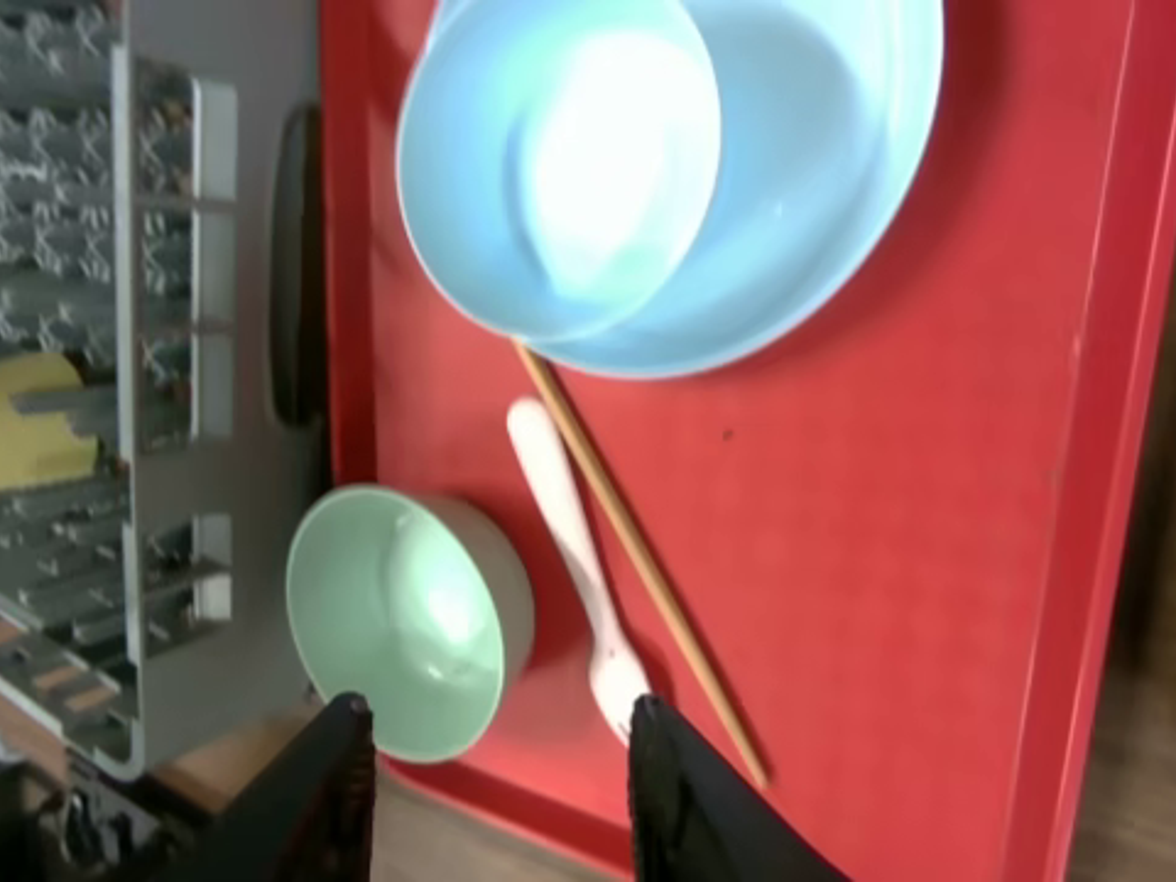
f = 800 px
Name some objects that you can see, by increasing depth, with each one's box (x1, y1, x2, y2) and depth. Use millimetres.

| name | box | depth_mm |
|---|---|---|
| light blue plate | [532, 0, 943, 380] | 247 |
| light blue bowl | [397, 0, 720, 341] | 301 |
| wooden chopstick | [514, 341, 769, 789] | 318 |
| white plastic spoon | [507, 397, 649, 745] | 319 |
| green cup | [287, 485, 534, 762] | 381 |

